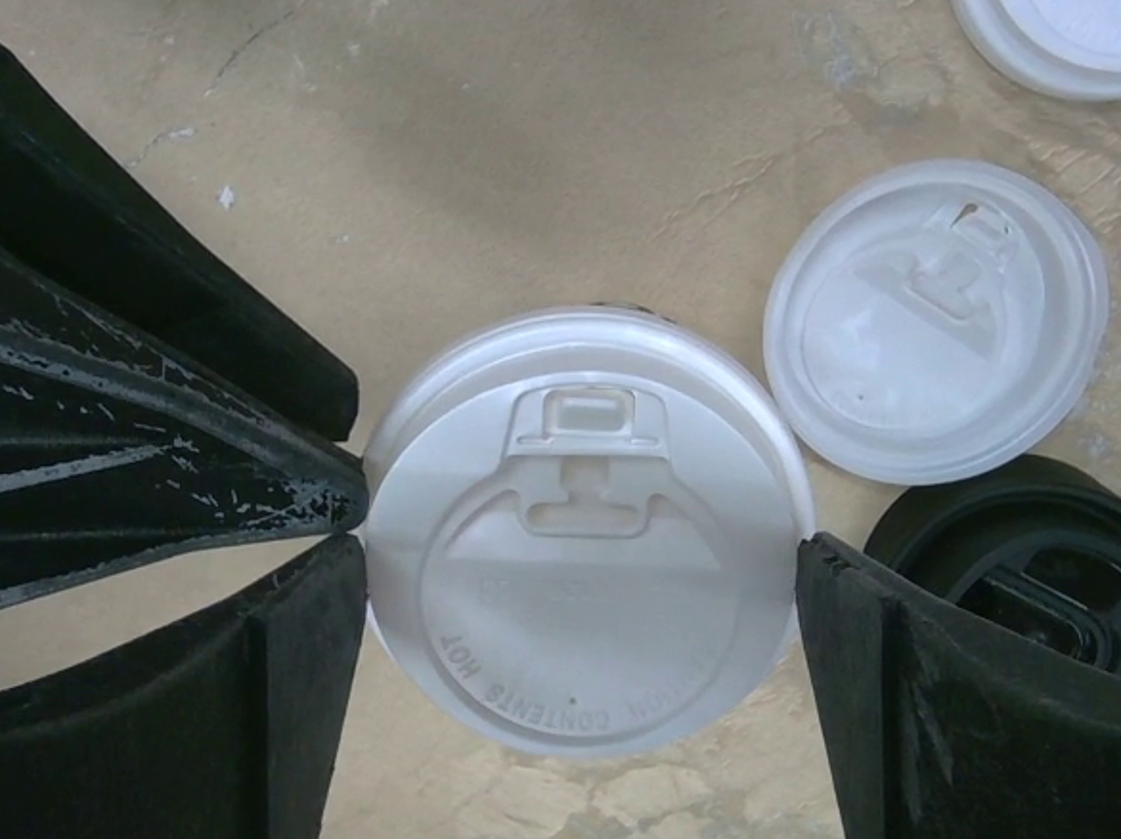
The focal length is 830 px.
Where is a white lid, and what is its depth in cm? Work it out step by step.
Pixel: (936, 310)
Endpoints: (825, 213), (1045, 434)
Size in the image = √((1045 - 825)² + (434 - 213)²) = 312 px
Actual size ≈ 9.0 cm
Depth = focal length × actual size / size in the image = 830 × 9.0 / 312 = 23.9 cm
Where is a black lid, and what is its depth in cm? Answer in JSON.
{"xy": [1022, 543], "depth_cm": 22.7}
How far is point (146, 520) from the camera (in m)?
0.129
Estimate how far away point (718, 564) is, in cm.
14.8
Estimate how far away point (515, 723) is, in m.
0.159
